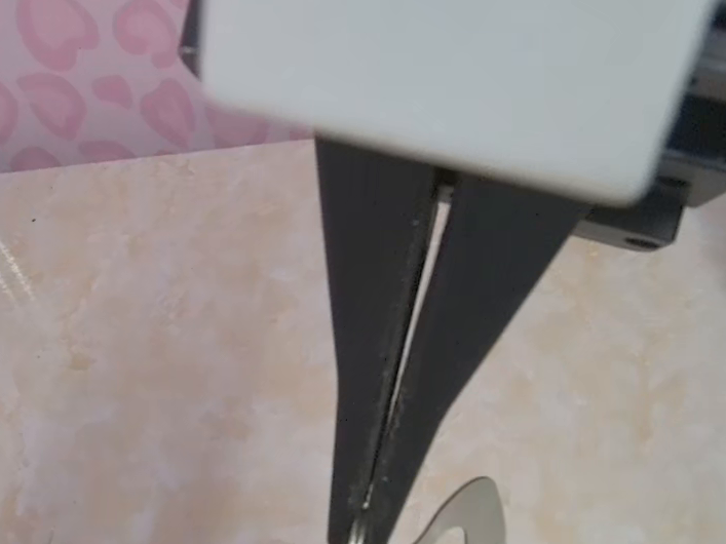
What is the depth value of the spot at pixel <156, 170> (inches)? 24.4
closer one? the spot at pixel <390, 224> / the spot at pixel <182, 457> spot at pixel <390, 224>
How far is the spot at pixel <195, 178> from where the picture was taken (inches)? 23.6
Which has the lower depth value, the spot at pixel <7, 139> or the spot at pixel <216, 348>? spot at pixel <216, 348>
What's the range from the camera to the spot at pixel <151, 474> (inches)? 14.9
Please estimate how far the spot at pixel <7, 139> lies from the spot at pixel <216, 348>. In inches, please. 16.0
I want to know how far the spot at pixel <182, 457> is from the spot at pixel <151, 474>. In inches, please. 0.8
